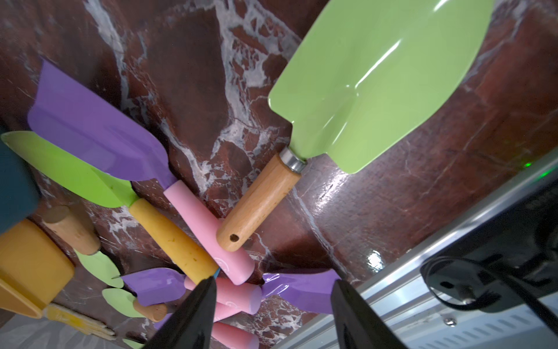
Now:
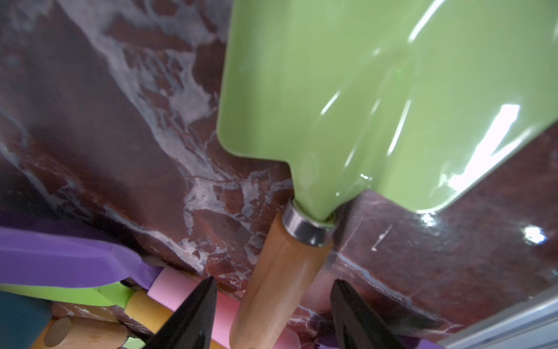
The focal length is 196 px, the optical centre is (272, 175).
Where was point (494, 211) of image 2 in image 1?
[382, 189]
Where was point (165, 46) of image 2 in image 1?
[255, 47]
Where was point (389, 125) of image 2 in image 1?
[341, 120]
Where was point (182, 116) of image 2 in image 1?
[246, 82]
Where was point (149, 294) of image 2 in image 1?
[164, 193]
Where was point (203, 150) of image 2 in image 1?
[248, 104]
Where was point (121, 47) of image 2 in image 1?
[234, 38]
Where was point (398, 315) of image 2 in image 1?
[323, 262]
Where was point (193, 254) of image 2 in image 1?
[205, 175]
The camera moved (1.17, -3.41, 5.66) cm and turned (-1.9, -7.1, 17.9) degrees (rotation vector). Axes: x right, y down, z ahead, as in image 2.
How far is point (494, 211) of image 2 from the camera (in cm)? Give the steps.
In image 1: (382, 189)
Lens distortion: small
With the camera's turn undone = (382, 189) rotated by (1.9, 7.1, -17.9) degrees = (414, 142)
Disparity in x = 414 − 494 = -80 px
Pixels from centre = 414 − 272 = 142 px
Depth = (focal length × move right − pixels from centre × move ahead) / disparity = (196 × 1.17 − 142 × 5.66) / (-80) = (229.32 − 803.72) / (-80) = -574.4 / (-80) = 7.2 cm
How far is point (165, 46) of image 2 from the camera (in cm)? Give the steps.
In image 1: (255, 47)
Lens distortion: small, but non-square pixels can throw off triangulation
Depth ≈ 5.2 cm
